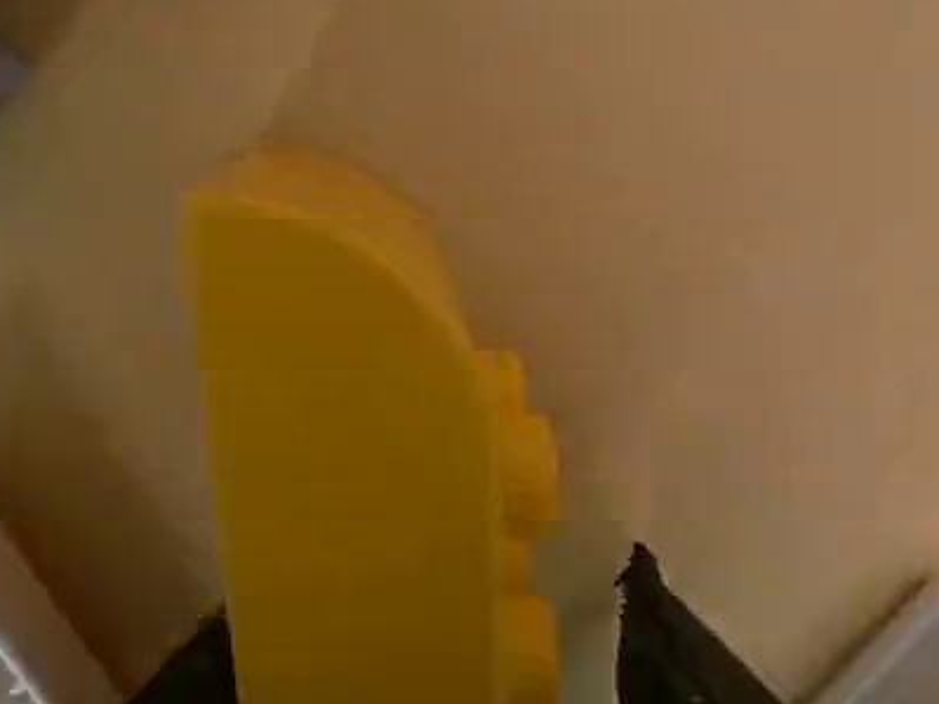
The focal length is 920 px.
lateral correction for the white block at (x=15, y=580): left
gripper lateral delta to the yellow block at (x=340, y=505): left: 0.8 cm
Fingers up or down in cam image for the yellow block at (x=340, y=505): up
